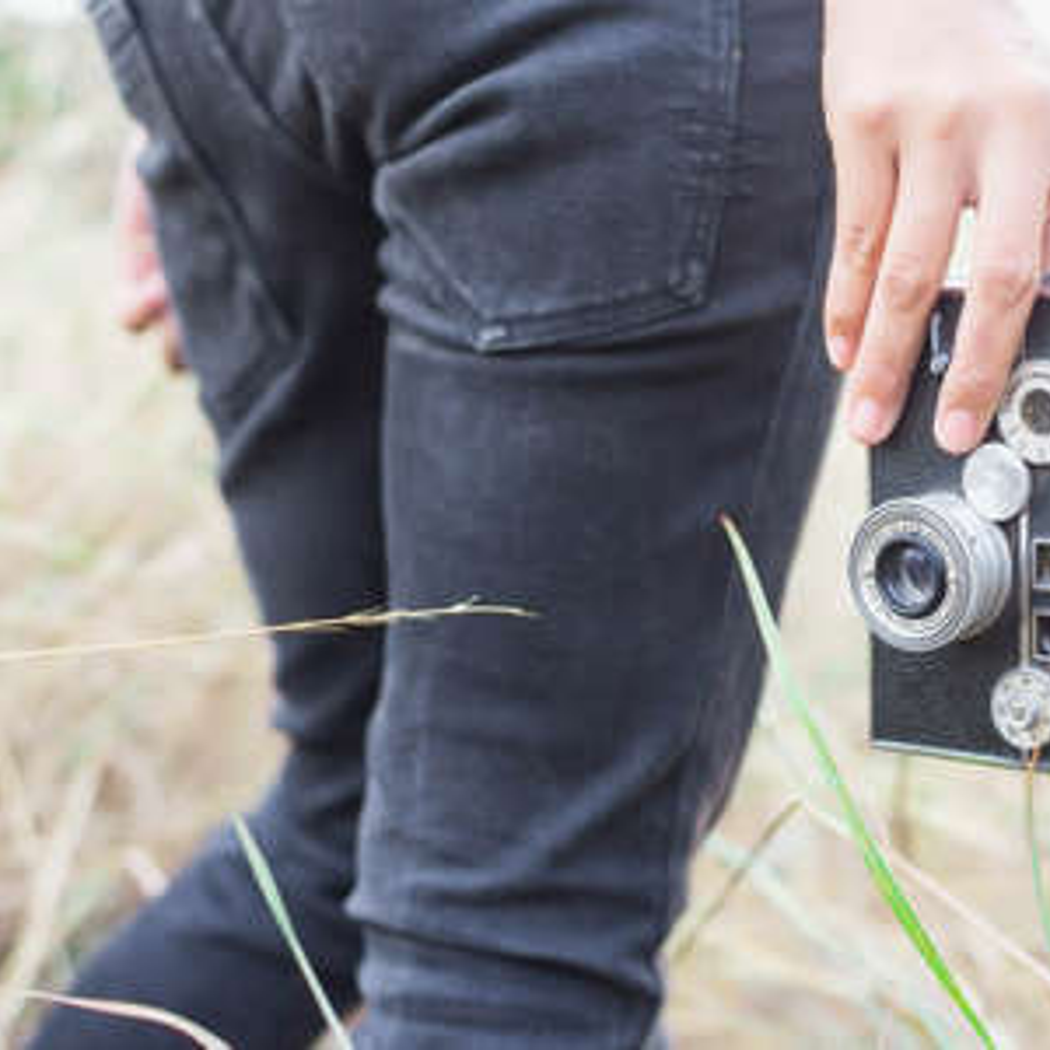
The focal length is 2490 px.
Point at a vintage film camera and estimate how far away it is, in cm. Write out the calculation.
Pixel: (1016, 558)
Edges: (995, 761), (1048, 278)
Span in the image = sqrt((1048 - 995)^2 + (761 - 278)^2) = 486 px
Real span: about 13.2 cm
Depth = focal length * real span / span in the image = 2490 * 13.2 / 486 = 67.6 cm
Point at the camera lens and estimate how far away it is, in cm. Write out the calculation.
Pixel: (929, 572)
Edges: (852, 572), (1009, 572)
Span in the image = 1009 - 852 = 157 px
Real span: about 4.2 cm
Depth = focal length * real span / span in the image = 2490 * 4.2 / 157 = 66.6 cm
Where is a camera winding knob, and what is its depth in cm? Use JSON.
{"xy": [1044, 411], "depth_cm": 65.5}
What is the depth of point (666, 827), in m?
0.721
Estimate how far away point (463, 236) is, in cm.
67.3
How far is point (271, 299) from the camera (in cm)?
76.3
